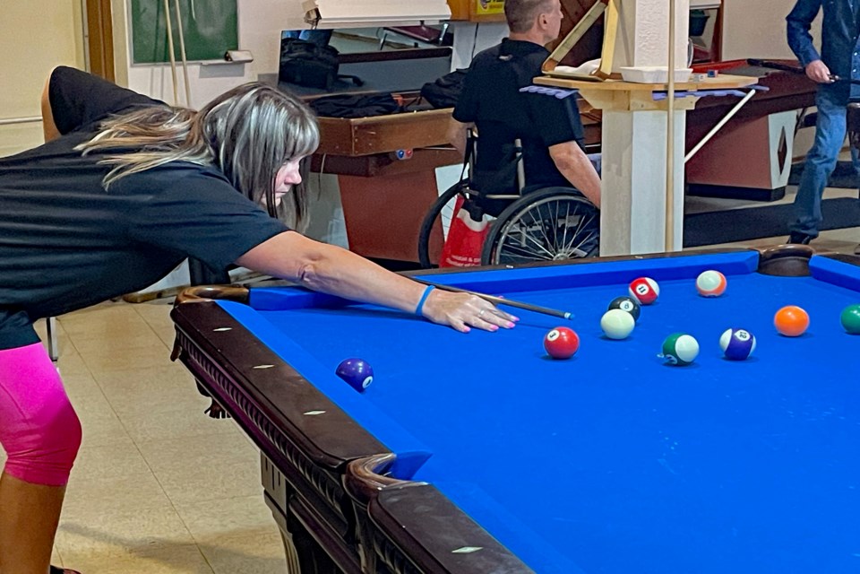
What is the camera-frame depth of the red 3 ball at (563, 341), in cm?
201.2
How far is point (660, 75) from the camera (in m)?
3.62
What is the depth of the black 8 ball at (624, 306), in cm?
221.7
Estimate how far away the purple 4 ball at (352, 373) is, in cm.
184.2
